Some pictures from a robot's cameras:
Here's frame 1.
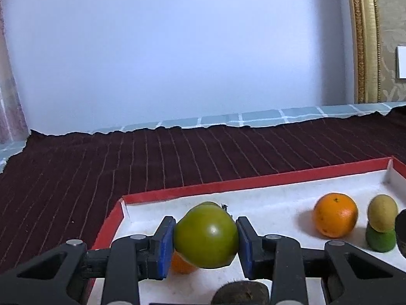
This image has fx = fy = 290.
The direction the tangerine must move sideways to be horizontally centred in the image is left.
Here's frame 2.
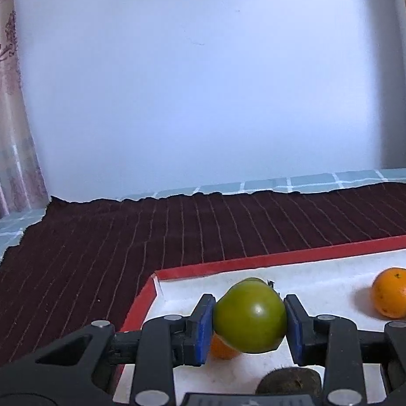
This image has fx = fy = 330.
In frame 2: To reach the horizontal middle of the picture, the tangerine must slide left.
